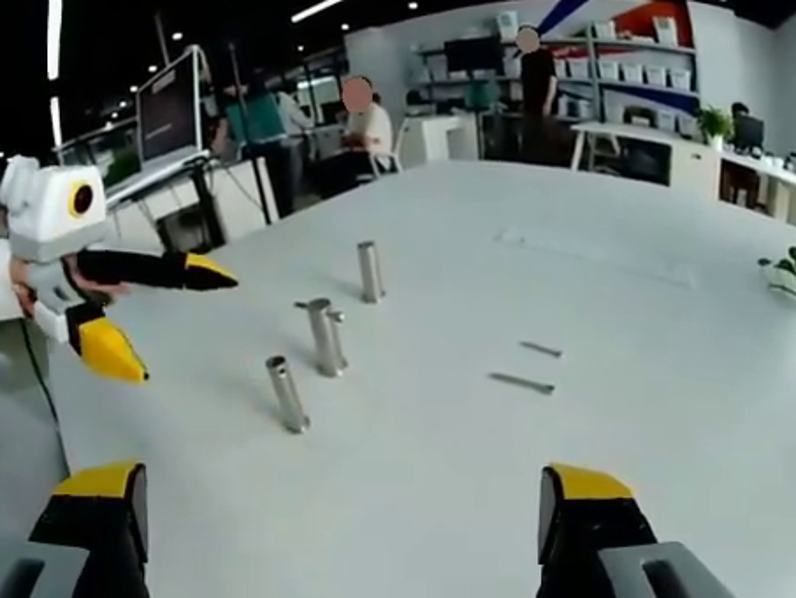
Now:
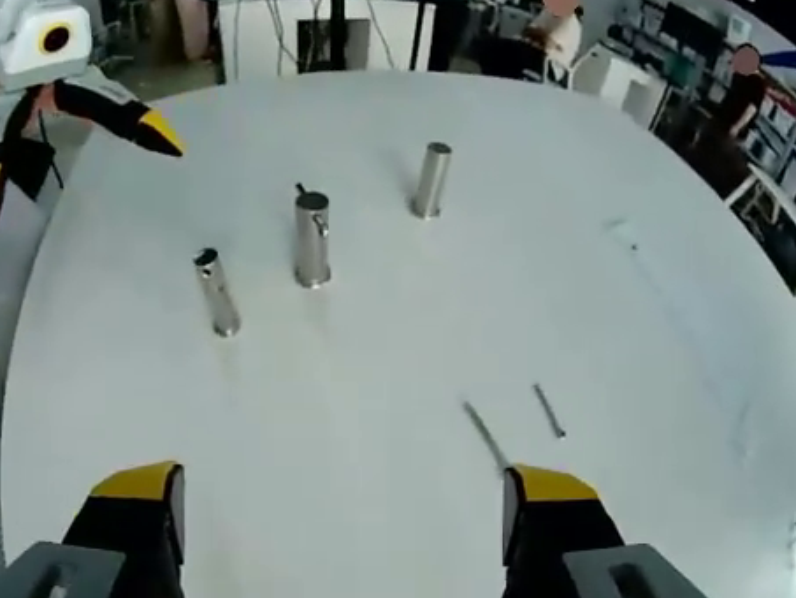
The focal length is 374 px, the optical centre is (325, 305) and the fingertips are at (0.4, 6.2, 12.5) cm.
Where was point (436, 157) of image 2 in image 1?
[367, 252]
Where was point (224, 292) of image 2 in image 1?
[293, 390]
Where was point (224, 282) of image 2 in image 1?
[291, 380]
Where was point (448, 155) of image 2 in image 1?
[374, 247]
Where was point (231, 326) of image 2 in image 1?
[303, 423]
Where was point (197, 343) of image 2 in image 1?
[285, 443]
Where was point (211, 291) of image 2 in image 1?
[285, 390]
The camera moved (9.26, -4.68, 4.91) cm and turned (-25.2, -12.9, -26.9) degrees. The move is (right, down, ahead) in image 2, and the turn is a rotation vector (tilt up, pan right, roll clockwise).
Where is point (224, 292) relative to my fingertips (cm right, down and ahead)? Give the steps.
Same point in image 1: (293, 390)
Lens distortion: small
With the camera's turn undone = (293, 390) rotated by (25.2, 12.9, 26.9) degrees = (380, 224)
Parallax in x = 380 − 224 = 156 px
Pixels from centre = 380 − 325 = 55 px
Depth = (focal length × move right − pixels from centre × move ahead) ÷ parallax = (374 × 9.26 − 55 × 4.91) ÷ 156 = (3463.24 − 270.05) ÷ 156 = 3193.19 ÷ 156 = 20.5 cm
Right of the camera ≈ -5.7 cm
Down from the camera ≈ -0.7 cm
Offset = (right, down, depth) − fingertips = (-5.7, -0.7, 20.5) − (0.4, 6.2, 12.5) = (-6.1, -6.9, 8.0) cm
Would closing now pinch that exact spot? no
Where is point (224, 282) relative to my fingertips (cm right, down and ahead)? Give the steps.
Same point in image 1: (291, 380)
Lens distortion: small
With the camera's turn undone = (291, 380) rotated by (25.2, 12.9, 26.9) degrees = (382, 214)
Parallax in x = 382 − 224 = 158 px
Pixels from centre = 382 − 325 = 57 px
Depth = (focal length × move right − pixels from centre × move ahead) ÷ parallax = (374 × 9.26 − 57 × 4.91) ÷ 158 = (3463.24 − 279.87) ÷ 158 = 3183.37 ÷ 158 = 20.1 cm
Right of the camera ≈ -5.6 cm
Down from the camera ≈ -1.3 cm
Offset = (right, down, depth) − fingertips = (-5.6, -1.3, 20.1) − (0.4, 6.2, 12.5) = (-6.0, -7.5, 7.6) cm
Would closing now pinch that exact spot? no
